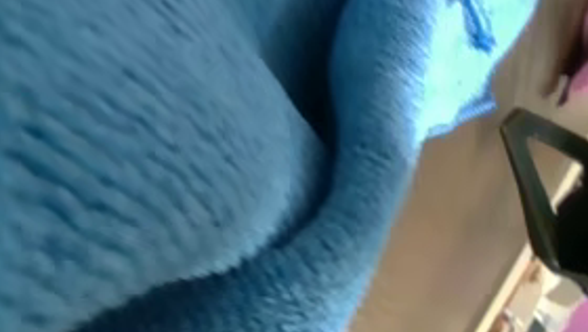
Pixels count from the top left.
For this image, determine the depth of the spot at (259, 194).
[1] 3.6 inches [2] 2.4 inches [3] 1.7 inches
1

Depth order question: does the spot at (263, 3) come after the spot at (150, 213) going away from the camera?
[1] Yes [2] No
1

Depth reading at the spot at (250, 236)?
[1] 7.7 inches [2] 3.6 inches
2

Let me check the distance from the spot at (150, 213) to the spot at (162, 116). (Unit: inches)
0.4 inches

Find the depth of the spot at (181, 40).
[1] 5.3 inches [2] 9.3 inches [3] 3.0 inches [4] 1.7 inches
3

What's the depth to the spot at (162, 116)?
[1] 5.6 inches [2] 2.9 inches [3] 10.8 inches [4] 20.9 inches
2

Estimate the camera's range to the spot at (177, 246).
[1] 1.4 inches [2] 3.0 inches [3] 2.0 inches [4] 4.5 inches
2

